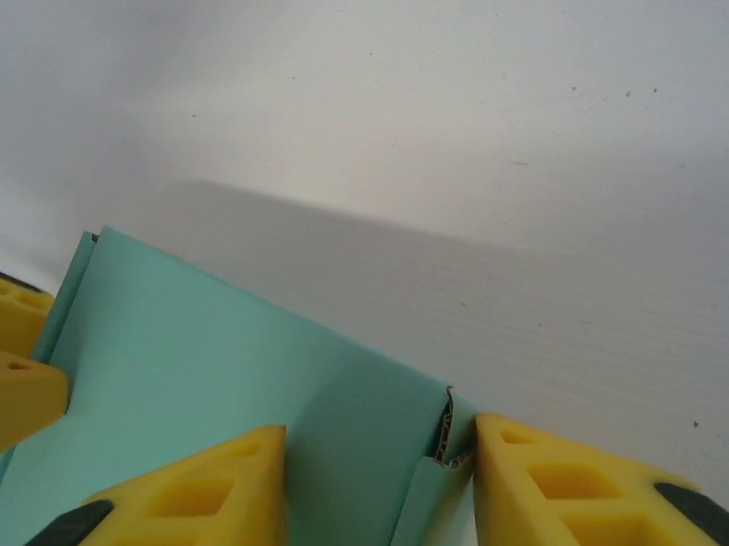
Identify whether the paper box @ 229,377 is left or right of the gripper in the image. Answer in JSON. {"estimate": "left"}
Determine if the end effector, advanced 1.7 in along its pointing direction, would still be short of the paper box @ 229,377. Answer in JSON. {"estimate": false}
